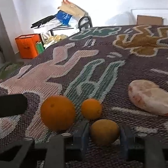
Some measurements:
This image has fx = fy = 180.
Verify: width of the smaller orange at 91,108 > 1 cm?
yep
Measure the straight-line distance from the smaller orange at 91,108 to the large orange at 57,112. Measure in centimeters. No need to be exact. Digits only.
4
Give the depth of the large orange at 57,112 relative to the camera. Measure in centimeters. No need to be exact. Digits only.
18
